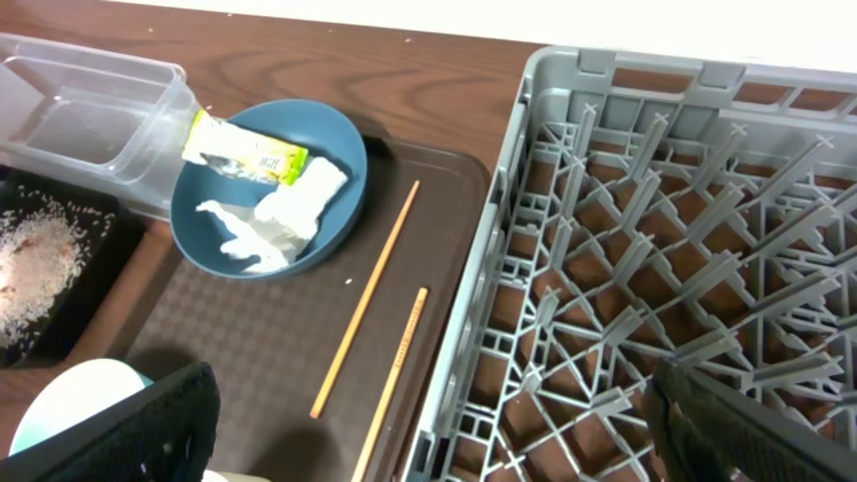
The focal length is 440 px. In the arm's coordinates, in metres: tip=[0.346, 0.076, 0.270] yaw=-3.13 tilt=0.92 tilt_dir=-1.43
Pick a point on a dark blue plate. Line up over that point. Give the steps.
Dark blue plate: pixel (304, 122)
Going straight down, the gripper lands at: (482, 444)
Gap right in the image ≈ -0.168 m
Gap up in the image ≈ 0.309 m
Image right, in the arm's axes = (cos(yaw), sin(yaw)) = (cos(-3.13), sin(-3.13)) = (-1.000, -0.012)
Image up, in the arm's axes = (-sin(yaw), cos(yaw)) = (0.012, -1.000)
Move = gap right * image right + gap up * image up = -0.168 * (-1.000, -0.012) + 0.309 * (0.012, -1.000) = (0.172, -0.307) m
Goal = tip + move = (0.346, 0.076) + (0.172, -0.307) = (0.518, -0.231) m
Length of the move = sqrt(0.172^2 + (-0.307)^2) = 0.352 m
Lined up to begin with (within 0.02 m)? 0.352 >= 0.02, so no
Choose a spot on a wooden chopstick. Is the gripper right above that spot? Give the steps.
Wooden chopstick: pixel (335, 368)
Going straight down, the gripper lands at: (482, 444)
Gap right in the image ≈ -0.123 m
Gap up in the image ≈ 0.059 m
Image right, in the arm's axes = (cos(yaw), sin(yaw)) = (cos(-3.13), sin(-3.13)) = (-1.000, -0.012)
Image up, in the arm's axes = (-sin(yaw), cos(yaw)) = (0.012, -1.000)
Move = gap right * image right + gap up * image up = -0.123 * (-1.000, -0.012) + 0.059 * (0.012, -1.000) = (0.124, -0.058) m
Goal = tip + move = (0.346, 0.076) + (0.124, -0.058) = (0.470, 0.018) m
Length of the move = sqrt(0.124^2 + (-0.058)^2) = 0.137 m
Lined up (within 0.02 m)? 0.137 >= 0.02, so no
